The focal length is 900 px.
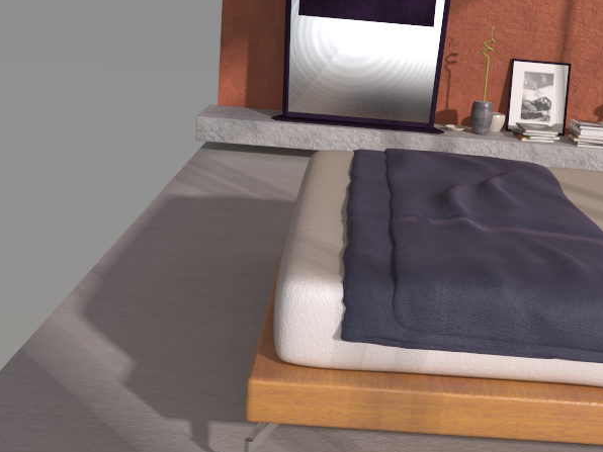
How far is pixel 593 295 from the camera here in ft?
7.68

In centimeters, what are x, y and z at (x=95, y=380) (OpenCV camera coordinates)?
(-66, 50, 301)

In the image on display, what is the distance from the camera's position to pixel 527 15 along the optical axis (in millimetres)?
6630

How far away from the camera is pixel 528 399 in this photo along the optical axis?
2.36 meters

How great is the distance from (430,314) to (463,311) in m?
0.09

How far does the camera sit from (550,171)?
394 cm

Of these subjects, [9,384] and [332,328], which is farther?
[9,384]

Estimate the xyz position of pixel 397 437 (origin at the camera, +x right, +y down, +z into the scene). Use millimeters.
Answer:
(292, 642, 2745)

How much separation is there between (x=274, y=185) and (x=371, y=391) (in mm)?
3442

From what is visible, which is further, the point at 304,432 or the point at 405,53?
the point at 405,53

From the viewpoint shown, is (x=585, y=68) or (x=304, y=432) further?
(x=585, y=68)

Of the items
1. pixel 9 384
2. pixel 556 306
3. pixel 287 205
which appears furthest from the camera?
pixel 287 205

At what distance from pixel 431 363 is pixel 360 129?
4.10 meters

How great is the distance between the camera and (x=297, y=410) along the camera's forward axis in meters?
2.40

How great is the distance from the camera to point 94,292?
12.3 feet

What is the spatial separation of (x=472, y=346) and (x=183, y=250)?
7.38 feet

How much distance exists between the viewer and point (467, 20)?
21.9 feet

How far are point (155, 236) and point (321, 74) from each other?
232cm

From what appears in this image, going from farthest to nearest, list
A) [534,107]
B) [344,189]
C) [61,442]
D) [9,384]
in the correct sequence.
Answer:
[534,107]
[344,189]
[9,384]
[61,442]

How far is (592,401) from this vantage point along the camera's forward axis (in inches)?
92.7

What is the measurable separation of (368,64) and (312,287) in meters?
4.20

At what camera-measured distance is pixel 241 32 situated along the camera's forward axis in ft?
22.3

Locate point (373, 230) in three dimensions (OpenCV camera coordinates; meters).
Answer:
(0.22, 0.01, 2.78)
